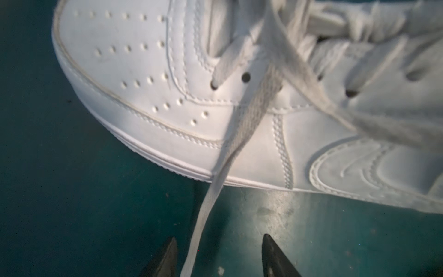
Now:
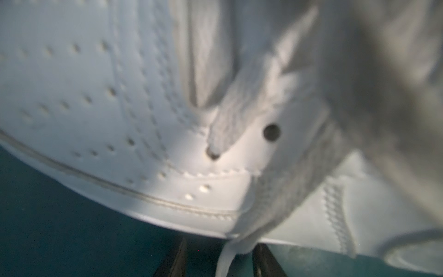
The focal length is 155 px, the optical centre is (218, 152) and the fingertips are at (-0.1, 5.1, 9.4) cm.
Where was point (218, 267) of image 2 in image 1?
[201, 209]
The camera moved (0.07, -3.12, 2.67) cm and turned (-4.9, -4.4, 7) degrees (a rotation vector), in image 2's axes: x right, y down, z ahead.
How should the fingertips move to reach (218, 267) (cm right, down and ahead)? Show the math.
In image 1: (201, 209)
Lens distortion: small
Without the rotation = (201, 209) rotated by (4.9, 4.4, -7) degrees = (219, 195)
Parallax in y = 195 - 267 = -72 px
Pixels from centre = 195 - 152 = 43 px
Depth = (focal length × move down - pixels from centre × move ahead) / parallax = (155 × (-3.12) - 43 × 2.67) / (-72) = (-483.6 - 114.81) / (-72) = -598.41 / (-72) = 8.3 cm
Right of the camera ≈ 0.0 cm
Down from the camera ≈ 5.7 cm
Offset = (right, down, depth) - fingertips = (0.0, 5.7, 8.3) - (-0.1, 5.1, 9.4) = (0.1, 0.6, -1.1) cm
Is that point where the fingertips would close? yes
